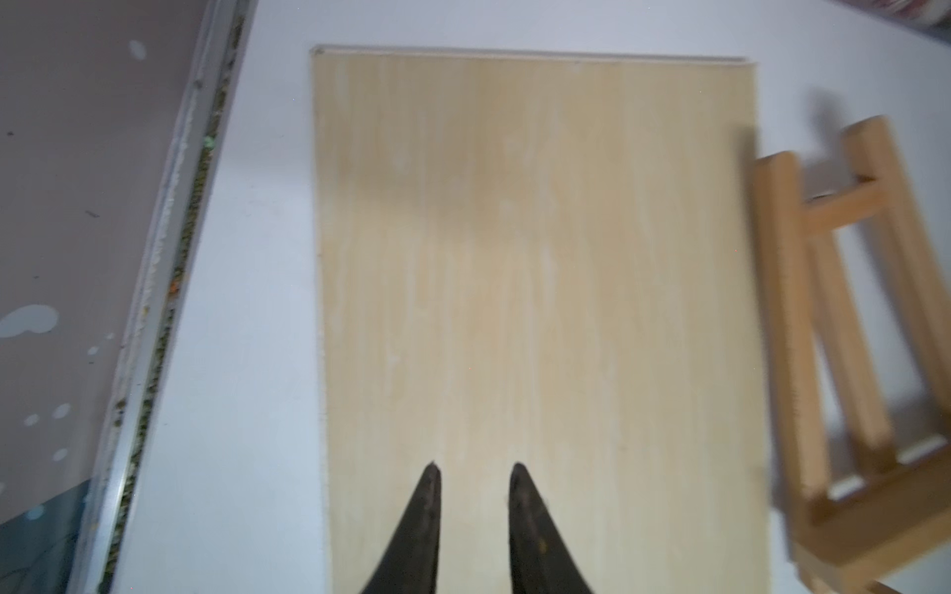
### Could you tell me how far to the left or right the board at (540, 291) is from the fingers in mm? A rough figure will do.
right 45

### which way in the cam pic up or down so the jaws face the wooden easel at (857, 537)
down

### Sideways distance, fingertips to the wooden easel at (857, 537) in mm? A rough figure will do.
right 237

